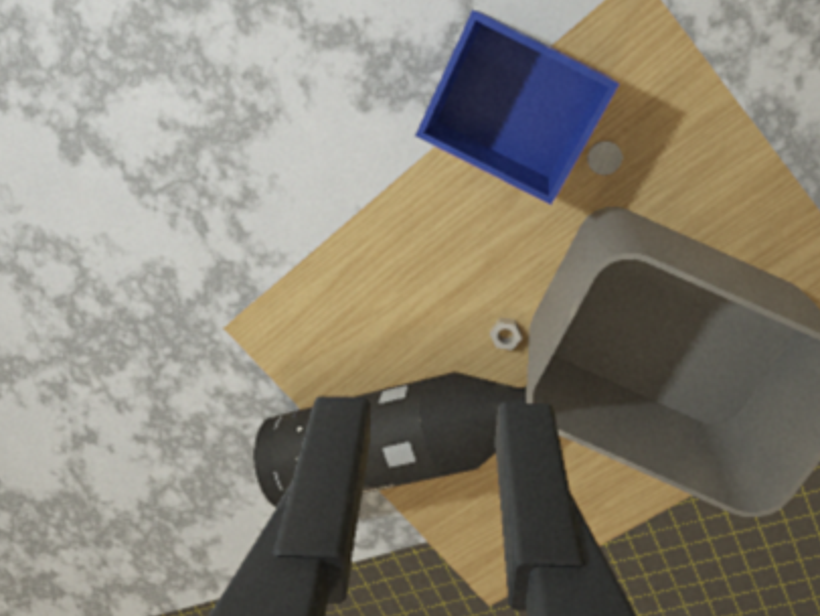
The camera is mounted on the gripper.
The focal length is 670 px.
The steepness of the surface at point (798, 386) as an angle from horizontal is 90°.
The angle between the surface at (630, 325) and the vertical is 90°.
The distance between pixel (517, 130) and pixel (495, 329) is 13.9 cm.
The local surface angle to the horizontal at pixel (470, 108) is 0°.
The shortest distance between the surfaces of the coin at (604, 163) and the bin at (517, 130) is 1.1 cm.
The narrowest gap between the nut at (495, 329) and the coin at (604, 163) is 11.8 cm.
